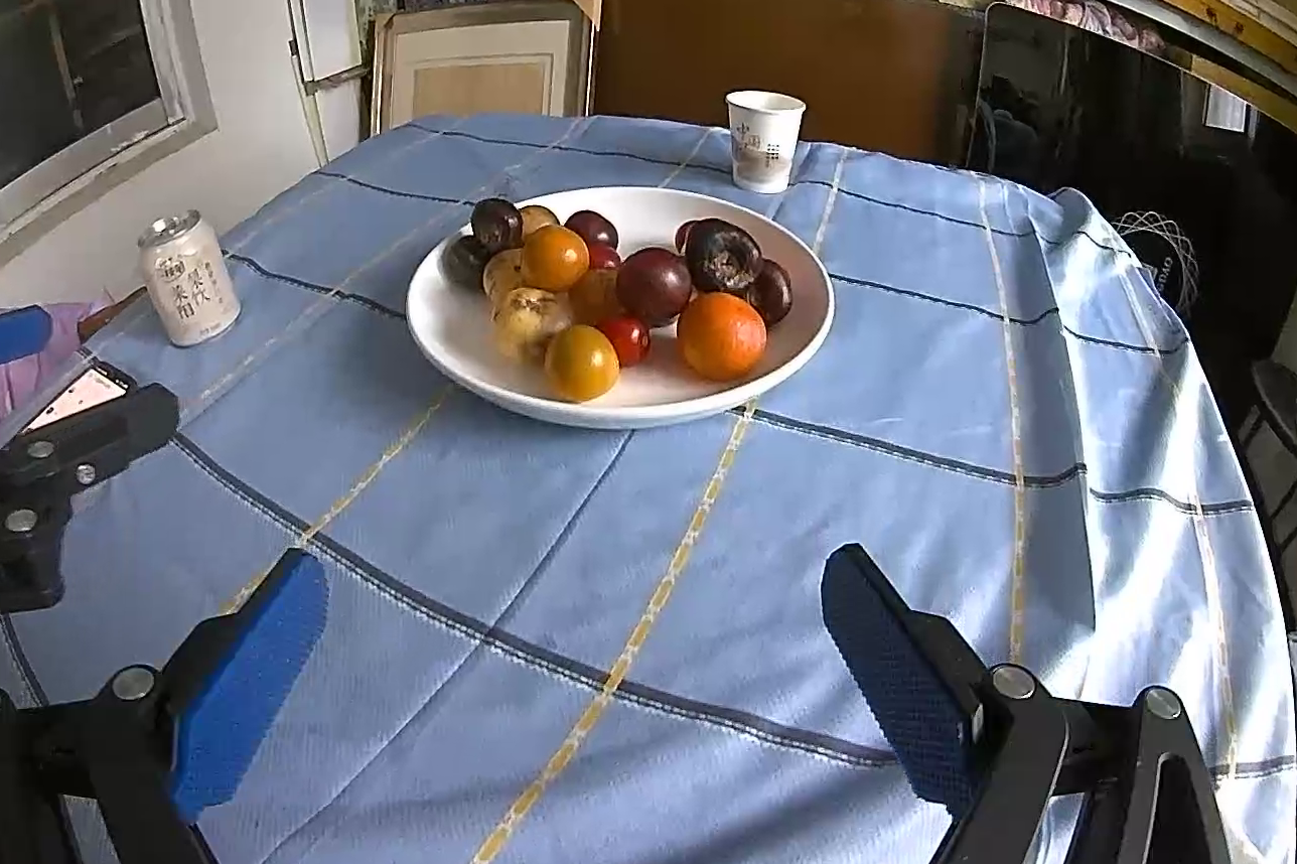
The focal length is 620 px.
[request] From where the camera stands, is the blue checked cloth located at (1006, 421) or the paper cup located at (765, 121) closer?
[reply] the blue checked cloth
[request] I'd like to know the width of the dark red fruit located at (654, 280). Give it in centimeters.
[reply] 4.0 cm
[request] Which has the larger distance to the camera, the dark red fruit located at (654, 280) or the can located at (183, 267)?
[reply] the can
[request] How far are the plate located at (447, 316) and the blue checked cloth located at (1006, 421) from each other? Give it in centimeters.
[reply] 34.7 cm
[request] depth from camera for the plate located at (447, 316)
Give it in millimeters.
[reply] 380 mm
